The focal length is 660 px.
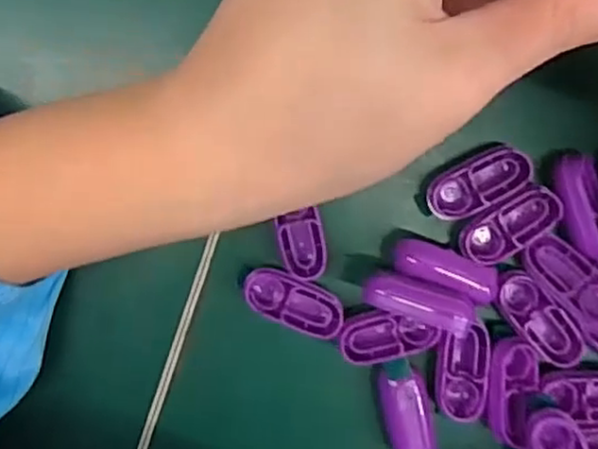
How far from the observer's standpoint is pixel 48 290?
0.216 meters

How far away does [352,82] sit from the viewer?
140 mm

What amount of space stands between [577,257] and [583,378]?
41 millimetres

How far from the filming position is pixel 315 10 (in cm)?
13.4

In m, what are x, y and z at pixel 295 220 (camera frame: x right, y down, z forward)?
(-0.003, -0.002, 0.224)

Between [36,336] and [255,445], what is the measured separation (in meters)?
0.088

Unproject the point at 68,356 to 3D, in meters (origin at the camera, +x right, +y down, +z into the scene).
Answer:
(-0.084, 0.046, 0.239)

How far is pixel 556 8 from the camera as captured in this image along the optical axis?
0.152 metres

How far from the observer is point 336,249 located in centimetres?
24.1

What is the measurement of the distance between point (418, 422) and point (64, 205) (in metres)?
0.142

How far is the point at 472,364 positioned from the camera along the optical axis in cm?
23.8

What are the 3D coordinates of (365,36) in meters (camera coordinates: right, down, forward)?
(0.013, -0.040, 0.136)

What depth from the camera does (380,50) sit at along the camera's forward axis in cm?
13.8

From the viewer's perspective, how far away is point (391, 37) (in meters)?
0.137

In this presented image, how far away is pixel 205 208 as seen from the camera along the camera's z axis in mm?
153
